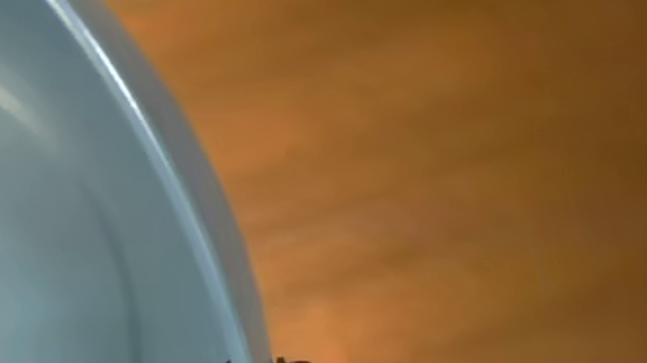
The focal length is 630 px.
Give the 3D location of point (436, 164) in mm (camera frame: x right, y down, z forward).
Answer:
(70, -11, 404)

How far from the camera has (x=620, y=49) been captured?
1.353 feet

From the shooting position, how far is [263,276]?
0.395 metres

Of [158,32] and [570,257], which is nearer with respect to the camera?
[570,257]

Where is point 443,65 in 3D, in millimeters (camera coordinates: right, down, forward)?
(81, -80, 432)

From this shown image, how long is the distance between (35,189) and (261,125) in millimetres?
319

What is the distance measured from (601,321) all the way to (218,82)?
0.293m

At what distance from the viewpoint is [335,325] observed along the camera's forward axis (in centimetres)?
37.5

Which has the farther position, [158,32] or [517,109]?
[158,32]

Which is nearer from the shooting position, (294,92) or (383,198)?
(383,198)

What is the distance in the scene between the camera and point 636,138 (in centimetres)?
38.7

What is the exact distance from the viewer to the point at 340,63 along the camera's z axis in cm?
44.9

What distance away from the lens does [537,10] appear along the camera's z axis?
0.436m

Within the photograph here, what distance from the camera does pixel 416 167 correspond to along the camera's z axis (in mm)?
406

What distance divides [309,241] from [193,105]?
140 millimetres

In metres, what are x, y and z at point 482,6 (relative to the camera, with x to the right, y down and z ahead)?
(0.111, -0.123, 0.445)

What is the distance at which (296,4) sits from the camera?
47.8 cm

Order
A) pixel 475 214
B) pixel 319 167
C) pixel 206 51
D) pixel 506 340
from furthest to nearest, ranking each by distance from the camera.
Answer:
pixel 206 51 > pixel 319 167 > pixel 475 214 > pixel 506 340

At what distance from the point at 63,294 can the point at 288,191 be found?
291 millimetres

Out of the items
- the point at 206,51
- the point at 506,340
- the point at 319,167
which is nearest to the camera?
the point at 506,340

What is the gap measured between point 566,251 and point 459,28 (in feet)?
0.557

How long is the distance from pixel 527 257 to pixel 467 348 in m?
0.063

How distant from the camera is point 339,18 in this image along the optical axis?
46.5 cm
